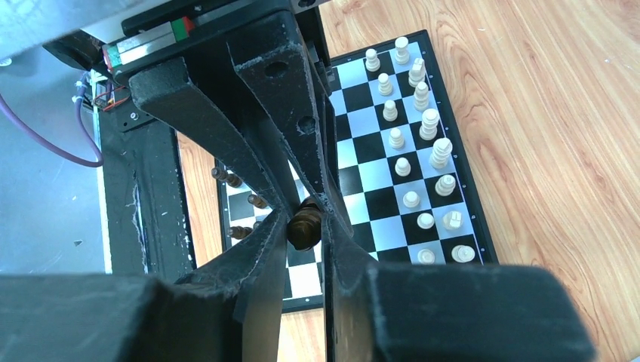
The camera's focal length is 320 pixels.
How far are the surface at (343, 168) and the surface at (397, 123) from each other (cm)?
About 7.7cm
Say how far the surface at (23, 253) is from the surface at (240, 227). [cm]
About 37.0cm
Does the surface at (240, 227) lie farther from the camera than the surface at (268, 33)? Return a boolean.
True
